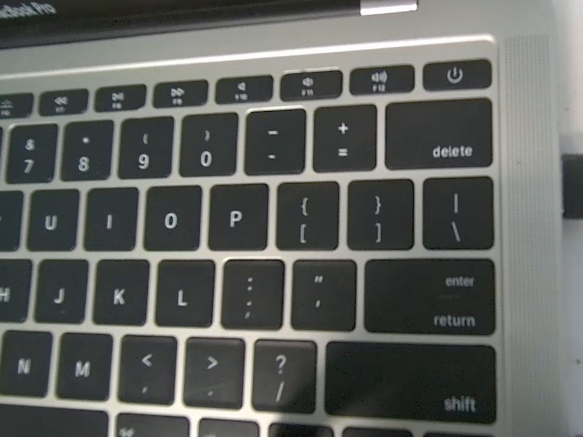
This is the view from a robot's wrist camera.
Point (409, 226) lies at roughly 9.4 centimeters from the camera.
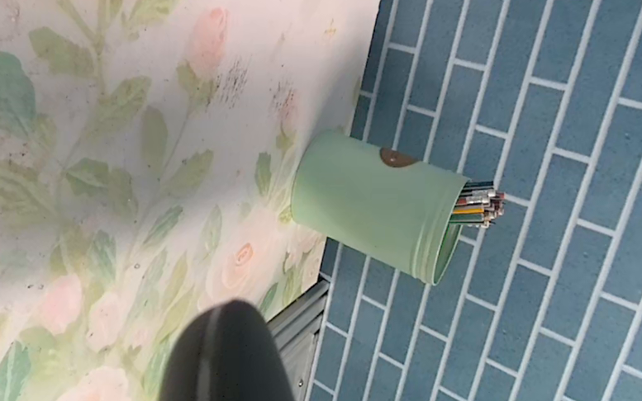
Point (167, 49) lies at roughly 34.2 centimeters from the camera.
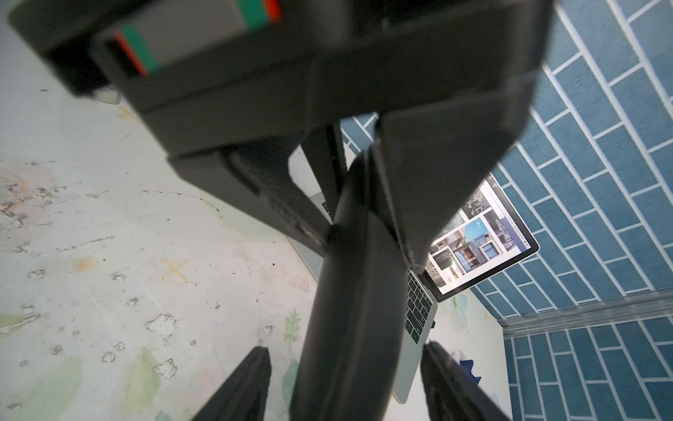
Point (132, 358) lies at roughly 19.9 centimeters from the camera.
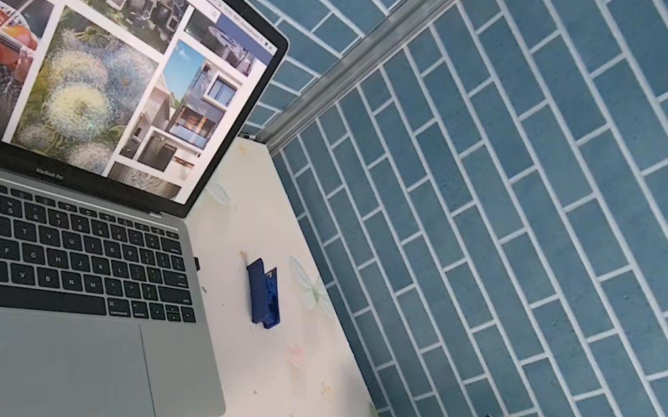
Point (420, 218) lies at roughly 70.4 centimeters from the camera.
